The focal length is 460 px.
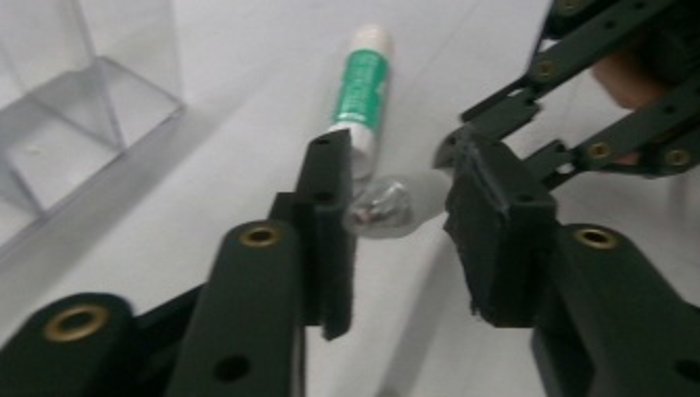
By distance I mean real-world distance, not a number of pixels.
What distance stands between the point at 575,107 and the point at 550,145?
0.180 metres

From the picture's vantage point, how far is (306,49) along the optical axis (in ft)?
0.906

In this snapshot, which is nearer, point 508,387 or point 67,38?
point 67,38

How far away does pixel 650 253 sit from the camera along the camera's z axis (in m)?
0.232

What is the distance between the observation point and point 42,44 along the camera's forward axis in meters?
0.145

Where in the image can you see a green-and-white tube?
[358,88]

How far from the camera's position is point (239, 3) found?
0.289 metres

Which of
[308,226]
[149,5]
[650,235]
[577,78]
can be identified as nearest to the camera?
[308,226]

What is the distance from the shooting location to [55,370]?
0.054 metres

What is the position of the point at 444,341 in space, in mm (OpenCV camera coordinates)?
(39, 59, 183)

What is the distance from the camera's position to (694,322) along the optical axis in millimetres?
59

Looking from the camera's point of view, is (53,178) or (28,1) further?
(53,178)

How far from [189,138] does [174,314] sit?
159 millimetres

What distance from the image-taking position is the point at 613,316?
0.061 m

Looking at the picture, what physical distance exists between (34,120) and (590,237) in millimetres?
170

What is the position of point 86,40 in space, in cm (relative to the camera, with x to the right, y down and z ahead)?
(-8.9, -5.3, 15.8)

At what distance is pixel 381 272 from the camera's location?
0.196 metres

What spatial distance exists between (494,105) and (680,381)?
114 mm
